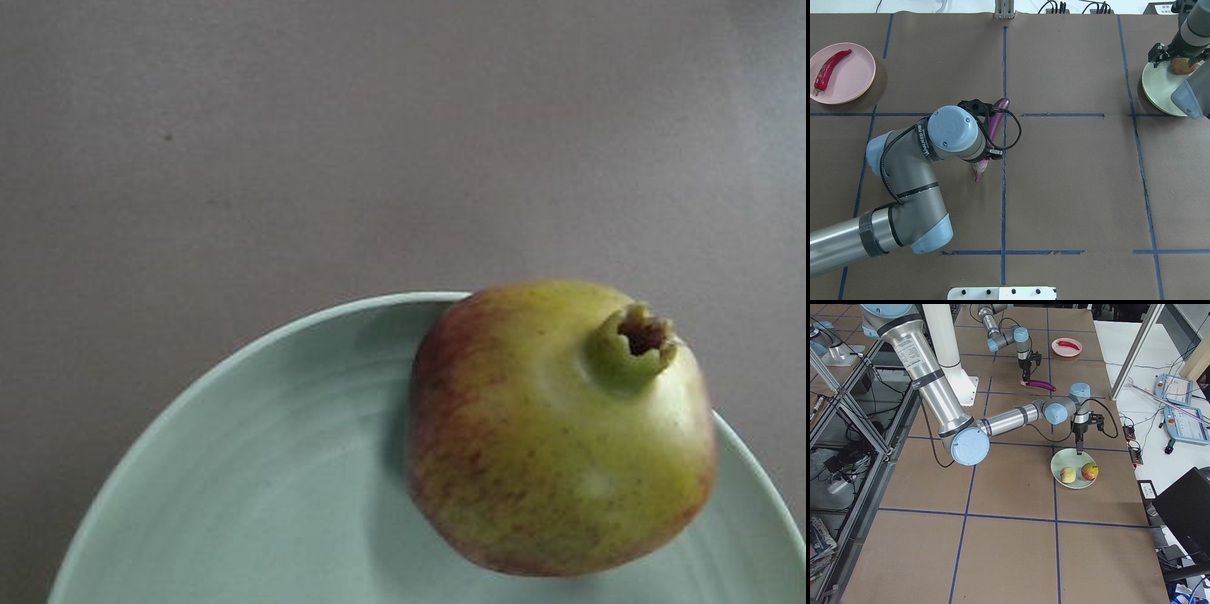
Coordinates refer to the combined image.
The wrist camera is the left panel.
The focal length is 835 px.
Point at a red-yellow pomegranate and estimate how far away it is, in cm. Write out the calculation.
Pixel: (557, 424)
Endpoints: (409, 428), (713, 428)
Size in pixels = 713 - 409 = 304 px
Actual size ≈ 7.5 cm
Depth = focal length · actual size / size in pixels = 835 · 7.5 / 304 = 20.6 cm
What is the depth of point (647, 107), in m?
0.304
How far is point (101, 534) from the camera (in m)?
0.210
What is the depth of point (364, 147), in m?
0.281
